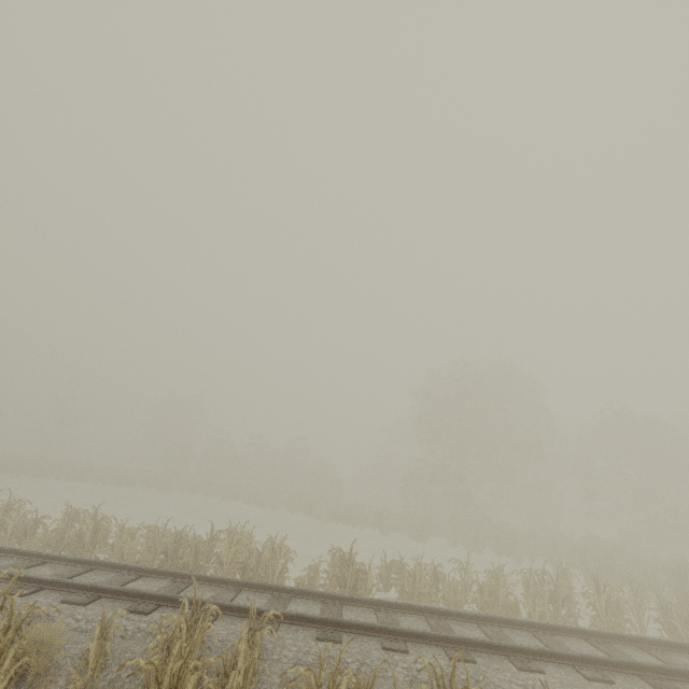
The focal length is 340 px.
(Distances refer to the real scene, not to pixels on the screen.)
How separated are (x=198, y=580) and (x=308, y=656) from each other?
382 cm

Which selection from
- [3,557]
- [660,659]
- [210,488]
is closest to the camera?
[660,659]

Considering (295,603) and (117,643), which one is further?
(295,603)

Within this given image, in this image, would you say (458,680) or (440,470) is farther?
(440,470)

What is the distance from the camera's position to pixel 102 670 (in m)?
5.13

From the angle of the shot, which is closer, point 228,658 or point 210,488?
point 228,658

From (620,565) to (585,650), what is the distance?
12.6m

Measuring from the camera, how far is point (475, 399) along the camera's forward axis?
27.7m

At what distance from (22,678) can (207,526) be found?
19.4m

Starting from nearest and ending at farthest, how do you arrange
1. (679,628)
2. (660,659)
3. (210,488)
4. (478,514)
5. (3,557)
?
(660,659), (3,557), (679,628), (478,514), (210,488)

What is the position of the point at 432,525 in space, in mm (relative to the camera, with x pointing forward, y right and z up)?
(27109, 6904, -14275)

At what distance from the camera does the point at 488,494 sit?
1245 inches

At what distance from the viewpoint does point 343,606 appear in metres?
8.16

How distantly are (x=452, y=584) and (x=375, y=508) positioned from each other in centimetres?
2898

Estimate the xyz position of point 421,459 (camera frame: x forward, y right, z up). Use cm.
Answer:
(3034, 678, -1010)

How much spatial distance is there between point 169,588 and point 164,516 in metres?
19.8
